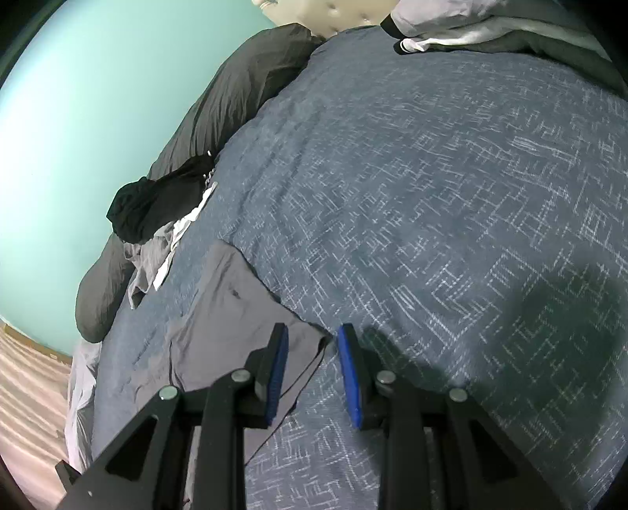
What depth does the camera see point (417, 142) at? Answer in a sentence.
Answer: That's 17.1 centimeters.
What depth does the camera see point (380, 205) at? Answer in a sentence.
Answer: That's 17.3 centimeters.
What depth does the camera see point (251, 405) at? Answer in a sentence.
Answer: That's 6.8 centimeters.
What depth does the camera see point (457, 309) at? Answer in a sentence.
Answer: That's 10.0 centimeters.
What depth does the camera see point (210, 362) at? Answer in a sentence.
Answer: That's 21.9 centimeters.
